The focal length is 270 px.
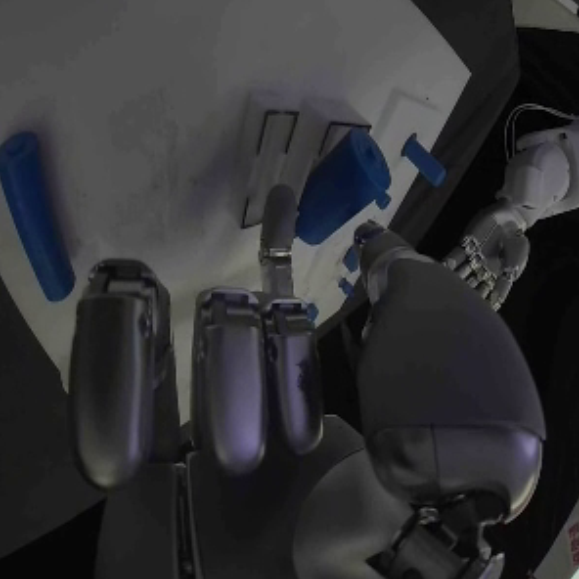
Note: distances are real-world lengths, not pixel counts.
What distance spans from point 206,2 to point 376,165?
9.9cm

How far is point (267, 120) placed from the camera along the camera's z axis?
10.2 cm

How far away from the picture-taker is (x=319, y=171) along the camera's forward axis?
0.132 meters

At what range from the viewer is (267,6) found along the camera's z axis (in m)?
0.078

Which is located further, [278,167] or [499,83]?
[499,83]

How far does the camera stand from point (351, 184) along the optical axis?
12.5cm

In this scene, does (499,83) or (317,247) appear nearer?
(317,247)

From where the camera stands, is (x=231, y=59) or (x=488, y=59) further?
(x=488, y=59)

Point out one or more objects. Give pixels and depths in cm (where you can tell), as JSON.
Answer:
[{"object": "blue block", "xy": [347, 188], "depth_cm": 12.7}, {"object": "long blue bar", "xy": [34, 216]}]

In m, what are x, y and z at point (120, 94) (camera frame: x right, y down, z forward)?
(-0.058, -0.050, 0.068)

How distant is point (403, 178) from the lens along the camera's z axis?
0.895 feet

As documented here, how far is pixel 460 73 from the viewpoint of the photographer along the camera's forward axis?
20.0cm

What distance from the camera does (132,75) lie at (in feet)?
0.220

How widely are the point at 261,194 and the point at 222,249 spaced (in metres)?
0.040

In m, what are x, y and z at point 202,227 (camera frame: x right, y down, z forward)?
(-0.046, -0.025, 0.134)

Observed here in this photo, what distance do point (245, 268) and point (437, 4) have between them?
0.209 meters

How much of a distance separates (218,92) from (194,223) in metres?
0.055

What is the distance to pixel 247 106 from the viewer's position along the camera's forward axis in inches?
4.10
